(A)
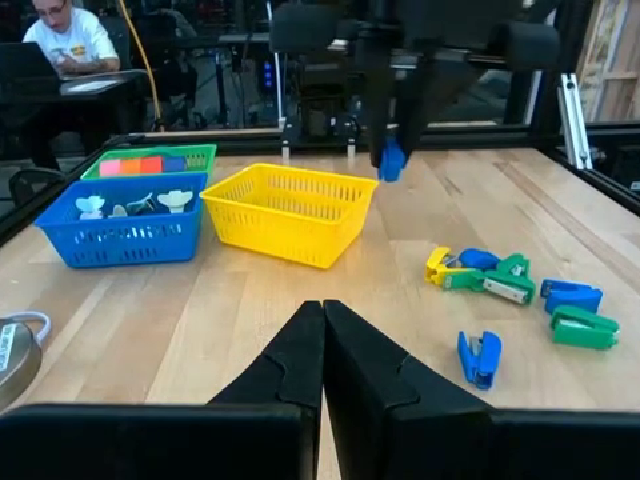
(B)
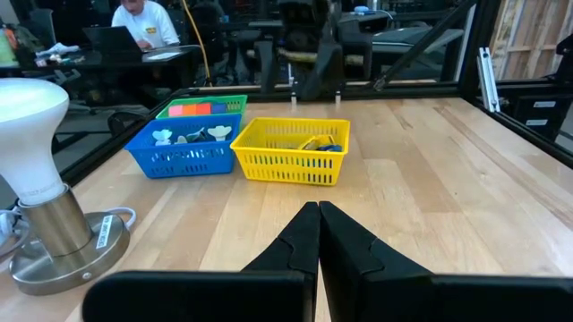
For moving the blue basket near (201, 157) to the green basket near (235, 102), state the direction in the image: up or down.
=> up
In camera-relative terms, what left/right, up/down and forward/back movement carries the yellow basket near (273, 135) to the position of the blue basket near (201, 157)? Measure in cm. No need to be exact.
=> left 10 cm; down 4 cm; back 7 cm
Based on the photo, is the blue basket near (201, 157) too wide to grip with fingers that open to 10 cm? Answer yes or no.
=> yes
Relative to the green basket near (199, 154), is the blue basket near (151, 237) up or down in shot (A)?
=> down
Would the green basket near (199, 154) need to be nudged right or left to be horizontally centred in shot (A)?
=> right
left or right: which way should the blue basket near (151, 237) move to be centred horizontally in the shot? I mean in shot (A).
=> right
